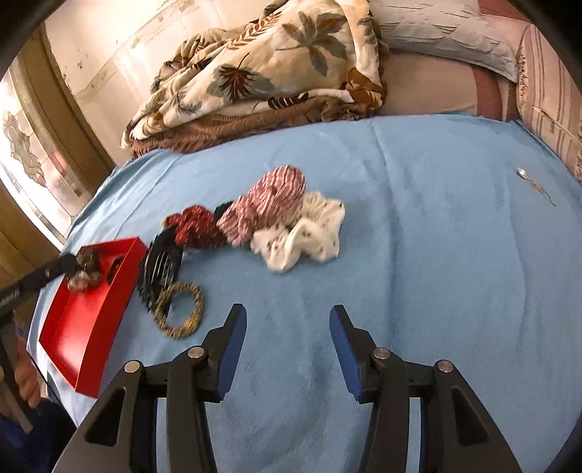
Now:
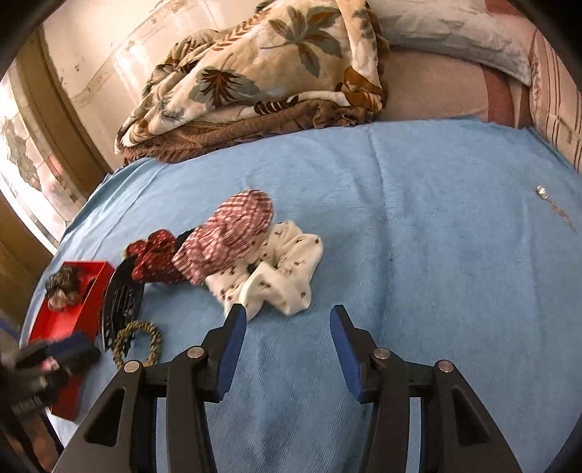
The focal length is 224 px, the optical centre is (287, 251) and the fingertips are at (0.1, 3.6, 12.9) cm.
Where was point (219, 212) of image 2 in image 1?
[264, 181]
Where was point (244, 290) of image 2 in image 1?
[289, 240]
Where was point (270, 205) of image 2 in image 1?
[303, 177]
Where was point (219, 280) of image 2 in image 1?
[266, 234]
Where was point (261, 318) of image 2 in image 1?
[299, 266]
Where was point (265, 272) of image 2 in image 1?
[306, 224]
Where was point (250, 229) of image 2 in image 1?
[292, 193]
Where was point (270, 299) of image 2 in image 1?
[309, 247]
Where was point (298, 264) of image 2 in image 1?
[329, 221]
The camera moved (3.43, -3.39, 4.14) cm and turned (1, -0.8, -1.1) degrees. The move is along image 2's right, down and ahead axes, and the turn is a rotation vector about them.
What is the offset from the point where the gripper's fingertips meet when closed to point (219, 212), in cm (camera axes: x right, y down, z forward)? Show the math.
Same point in image 1: (264, 181)
Lens distortion: small
Corrected for the turn = (264, 181) rotated by (-1, 0.8, 1.1) degrees = (269, 185)
Disparity in x = 269 - 219 = 50 px
Pixels from centre = 269 - 287 = -18 px
Depth = (focal length * move right - pixels from centre * move ahead) / disparity = (224 * 3.43 - (-18) * 4.14) / 50 = (768.32 - (-74.52)) / 50 = 842.84 / 50 = 16.9 cm
Right of the camera: about -5.4 cm
Down from the camera: about -3.0 cm
From the fingertips = (right, down, depth) - fingertips = (-5.4, -3.0, 16.9) - (0.1, 3.6, 12.9) = (-5.5, -6.6, 4.0) cm
Between the fingers? no
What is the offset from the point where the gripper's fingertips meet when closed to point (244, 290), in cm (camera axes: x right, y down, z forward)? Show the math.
Same point in image 1: (289, 240)
Lens distortion: small
Corrected for the turn = (289, 240) rotated by (-1, 0.8, 1.1) degrees = (292, 244)
Disparity in x = 292 - 244 = 48 px
Pixels from centre = 292 - 287 = 5 px
Depth = (focal length * move right - pixels from centre * move ahead) / disparity = (224 * 3.43 - 5 * 4.14) / 48 = (768.32 - 20.7) / 48 = 747.62 / 48 = 15.6 cm
Right of the camera = (x - centre x) * depth / focal length = (244 - 287) * 15.6 / 224 = -3.0 cm
Down from the camera = (y - centre y) * depth / focal length = (290 - 251) * 15.6 / 224 = 2.7 cm
From the fingertips = (right, down, depth) - fingertips = (-3.0, 2.7, 15.6) - (0.1, 3.6, 12.9) = (-3.1, -0.9, 2.7) cm
Between the fingers? no
